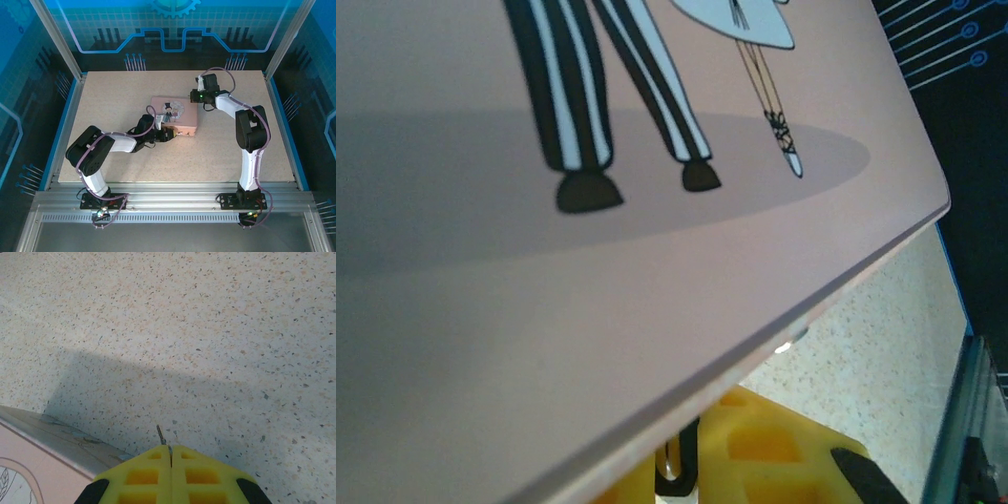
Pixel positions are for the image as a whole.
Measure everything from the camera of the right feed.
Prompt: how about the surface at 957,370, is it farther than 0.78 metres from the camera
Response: Nope.

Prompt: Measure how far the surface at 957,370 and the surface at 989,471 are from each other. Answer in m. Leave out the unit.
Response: 0.102

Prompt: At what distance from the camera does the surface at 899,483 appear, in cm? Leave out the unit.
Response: 28.4

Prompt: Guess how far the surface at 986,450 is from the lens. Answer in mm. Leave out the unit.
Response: 460

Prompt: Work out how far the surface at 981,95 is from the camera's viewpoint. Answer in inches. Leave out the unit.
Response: 20.3

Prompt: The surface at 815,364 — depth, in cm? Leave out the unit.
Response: 24.2

